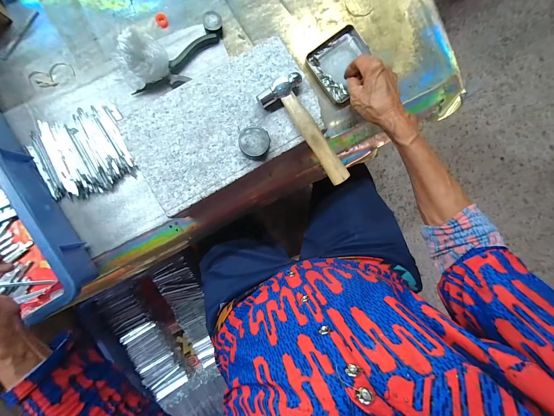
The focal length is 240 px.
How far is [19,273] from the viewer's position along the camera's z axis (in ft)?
1.18

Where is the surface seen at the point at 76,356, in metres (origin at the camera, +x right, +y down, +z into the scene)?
(-0.244, 0.180, 0.289)

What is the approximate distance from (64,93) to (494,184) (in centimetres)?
137.9

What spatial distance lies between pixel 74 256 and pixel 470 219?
522 millimetres

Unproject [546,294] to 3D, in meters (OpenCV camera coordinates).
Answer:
(0.235, 0.075, 0.207)

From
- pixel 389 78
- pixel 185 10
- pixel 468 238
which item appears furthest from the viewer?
pixel 185 10

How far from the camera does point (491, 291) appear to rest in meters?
0.23

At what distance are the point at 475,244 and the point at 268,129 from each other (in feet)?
0.93

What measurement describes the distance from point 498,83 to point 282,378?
57.05 inches

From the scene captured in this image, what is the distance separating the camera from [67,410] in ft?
0.81

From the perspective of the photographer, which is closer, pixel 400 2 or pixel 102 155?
pixel 102 155

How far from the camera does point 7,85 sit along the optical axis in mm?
375

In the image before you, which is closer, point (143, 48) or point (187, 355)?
point (143, 48)

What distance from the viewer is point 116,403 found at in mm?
284

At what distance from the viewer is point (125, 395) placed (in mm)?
301

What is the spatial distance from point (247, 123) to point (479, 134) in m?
1.16

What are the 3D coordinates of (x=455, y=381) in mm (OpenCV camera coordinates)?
(120, 117, 160)

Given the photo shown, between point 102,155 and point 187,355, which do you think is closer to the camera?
point 102,155

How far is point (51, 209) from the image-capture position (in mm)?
360

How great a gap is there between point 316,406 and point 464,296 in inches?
7.96

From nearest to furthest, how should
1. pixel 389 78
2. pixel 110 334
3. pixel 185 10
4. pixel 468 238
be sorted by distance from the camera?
pixel 468 238, pixel 389 78, pixel 185 10, pixel 110 334

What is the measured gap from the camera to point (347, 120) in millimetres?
400

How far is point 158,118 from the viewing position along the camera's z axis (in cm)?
30.6
